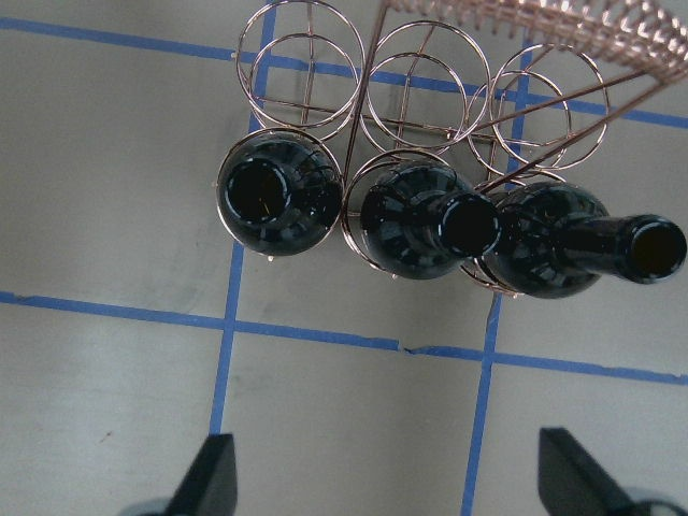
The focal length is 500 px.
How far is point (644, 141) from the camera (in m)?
0.459
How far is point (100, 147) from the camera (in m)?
0.437
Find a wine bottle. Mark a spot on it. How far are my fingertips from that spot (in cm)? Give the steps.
Where the fingertips would meet: at (384, 441), depth ~ 16.0 cm
Wine bottle: at (560, 241), depth ~ 26.5 cm
Ahead = object depth - fingertip depth = 26.5 - 16.0 = 10.5 cm
Right of the fingertips ~ 10.1 cm
Down from the fingertips ~ -6.7 cm
Total distance = sqrt(ahead**2 + right**2 + down**2) = sqrt(10.5**2 + 10.1**2 + (-6.7)**2) = 16.0 cm
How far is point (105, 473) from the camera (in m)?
0.441
